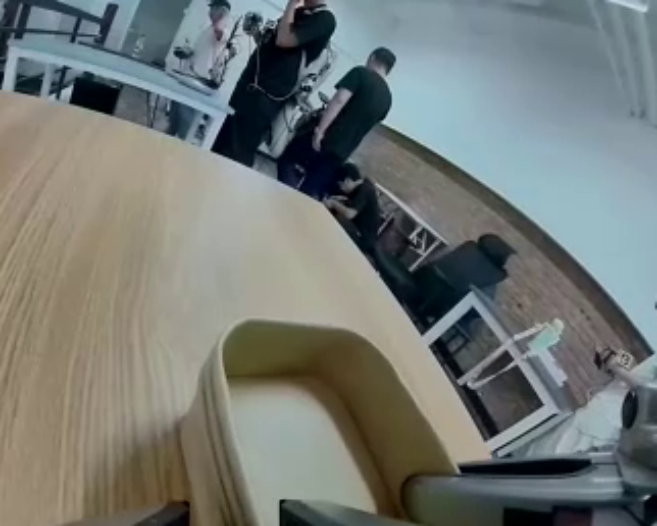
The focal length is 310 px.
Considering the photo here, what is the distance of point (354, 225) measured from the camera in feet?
9.173

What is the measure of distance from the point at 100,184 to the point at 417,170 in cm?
386.2

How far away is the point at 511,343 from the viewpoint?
4.835 ft

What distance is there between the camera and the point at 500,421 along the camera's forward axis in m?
2.349

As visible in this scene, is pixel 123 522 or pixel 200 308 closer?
pixel 123 522

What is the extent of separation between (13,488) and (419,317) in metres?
2.269

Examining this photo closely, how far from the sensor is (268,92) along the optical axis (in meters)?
1.838

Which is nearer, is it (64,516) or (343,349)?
(64,516)

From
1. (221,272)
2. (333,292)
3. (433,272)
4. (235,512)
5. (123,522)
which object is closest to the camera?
(123,522)

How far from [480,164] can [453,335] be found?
1742 mm

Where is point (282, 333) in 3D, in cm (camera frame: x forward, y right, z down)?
(14.9, -2.2, 3.4)

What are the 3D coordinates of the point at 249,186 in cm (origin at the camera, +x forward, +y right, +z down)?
(51.4, -12.5, -13.1)

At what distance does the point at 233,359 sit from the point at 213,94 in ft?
6.587

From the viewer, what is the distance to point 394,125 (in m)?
4.164

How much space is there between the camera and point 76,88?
1815 millimetres

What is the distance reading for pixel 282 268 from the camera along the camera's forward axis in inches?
13.25

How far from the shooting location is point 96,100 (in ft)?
6.418

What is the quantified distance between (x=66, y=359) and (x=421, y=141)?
13.562 feet

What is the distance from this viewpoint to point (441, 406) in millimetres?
330

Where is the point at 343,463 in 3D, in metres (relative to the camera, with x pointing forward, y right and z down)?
(0.138, 0.013, 0.101)

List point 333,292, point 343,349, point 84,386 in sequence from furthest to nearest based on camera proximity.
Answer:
point 333,292 → point 343,349 → point 84,386

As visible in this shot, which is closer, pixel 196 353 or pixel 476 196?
pixel 196 353

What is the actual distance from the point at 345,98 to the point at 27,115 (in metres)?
2.051
